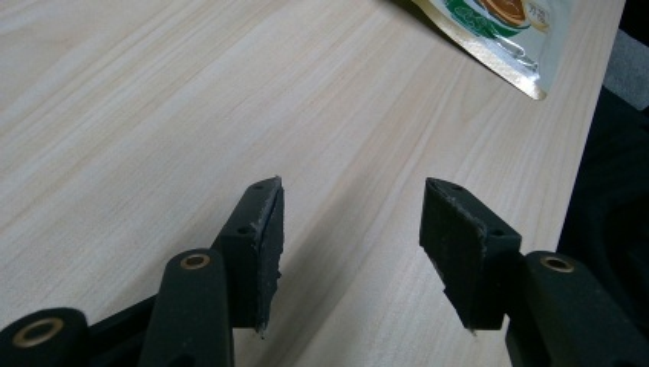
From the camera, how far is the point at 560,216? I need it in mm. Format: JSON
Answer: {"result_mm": 170}
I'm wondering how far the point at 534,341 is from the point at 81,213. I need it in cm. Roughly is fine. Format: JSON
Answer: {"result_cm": 14}
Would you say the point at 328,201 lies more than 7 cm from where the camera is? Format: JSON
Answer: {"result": true}
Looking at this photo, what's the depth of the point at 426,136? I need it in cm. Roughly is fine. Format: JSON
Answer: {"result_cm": 17}
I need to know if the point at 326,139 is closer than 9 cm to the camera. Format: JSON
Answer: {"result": false}
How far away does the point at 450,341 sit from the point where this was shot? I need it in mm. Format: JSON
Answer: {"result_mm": 134}
